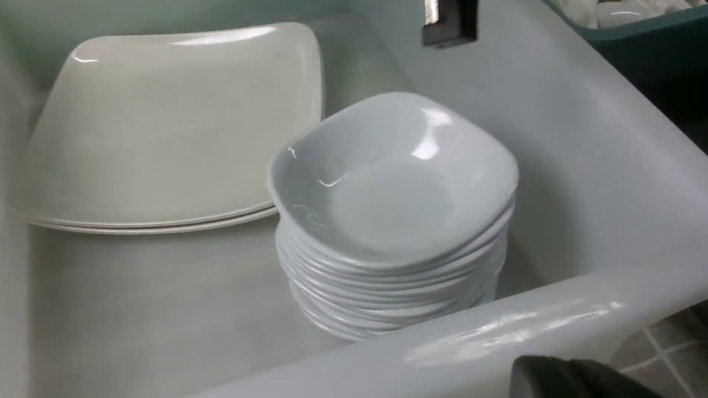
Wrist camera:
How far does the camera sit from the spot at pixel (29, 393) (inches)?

The camera is 16.7 in from the spot at pixel (29, 393).

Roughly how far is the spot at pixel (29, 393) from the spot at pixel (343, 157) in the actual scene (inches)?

Roughly 10.0 in in a straight line.

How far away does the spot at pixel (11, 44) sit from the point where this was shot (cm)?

The depth is 61.5 cm.

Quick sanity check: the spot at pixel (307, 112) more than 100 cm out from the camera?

Nope

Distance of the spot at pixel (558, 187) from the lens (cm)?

Maybe 41.4 cm.

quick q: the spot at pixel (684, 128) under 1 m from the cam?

Yep

